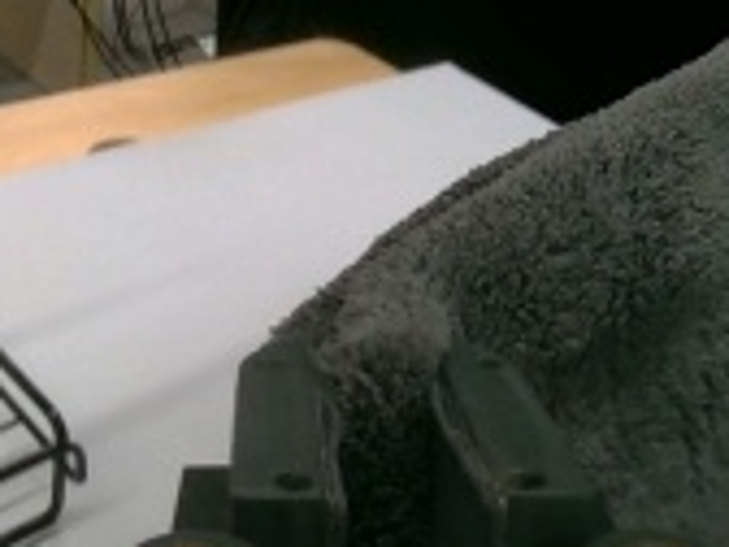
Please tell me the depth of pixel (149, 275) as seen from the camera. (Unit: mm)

408 mm

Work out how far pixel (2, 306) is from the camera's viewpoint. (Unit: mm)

369 mm

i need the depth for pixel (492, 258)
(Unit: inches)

4.3 in

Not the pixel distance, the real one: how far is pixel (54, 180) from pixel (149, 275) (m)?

0.087 m

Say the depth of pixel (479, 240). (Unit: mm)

109 mm

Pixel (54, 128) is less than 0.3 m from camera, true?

No

